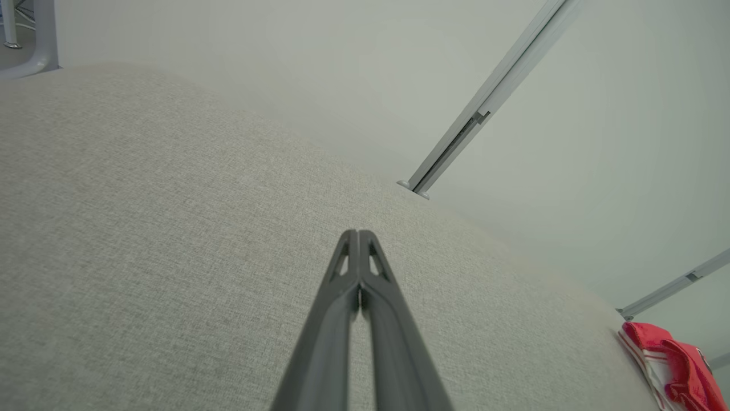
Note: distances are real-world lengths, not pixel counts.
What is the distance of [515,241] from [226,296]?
944 millimetres

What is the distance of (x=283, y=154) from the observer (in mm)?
344

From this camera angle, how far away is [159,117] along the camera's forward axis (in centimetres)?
28.0

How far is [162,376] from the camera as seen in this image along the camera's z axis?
139 millimetres

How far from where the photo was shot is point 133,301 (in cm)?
15.5

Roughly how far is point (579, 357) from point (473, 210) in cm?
55.0

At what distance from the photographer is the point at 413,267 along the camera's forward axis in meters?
0.302

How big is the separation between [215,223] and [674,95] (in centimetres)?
99.8

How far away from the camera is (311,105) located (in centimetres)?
70.6

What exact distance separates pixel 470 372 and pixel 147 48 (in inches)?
36.17

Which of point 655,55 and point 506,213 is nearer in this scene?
point 655,55

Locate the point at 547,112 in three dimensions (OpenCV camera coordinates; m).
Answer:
(0.445, -0.262, 0.684)

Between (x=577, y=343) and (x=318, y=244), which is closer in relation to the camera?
(x=318, y=244)

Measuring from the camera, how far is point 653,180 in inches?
30.14

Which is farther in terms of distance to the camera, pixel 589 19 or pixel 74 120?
pixel 589 19

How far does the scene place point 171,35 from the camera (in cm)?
62.3

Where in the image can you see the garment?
[678,354]

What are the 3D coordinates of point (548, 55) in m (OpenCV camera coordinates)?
(0.404, -0.365, 0.611)
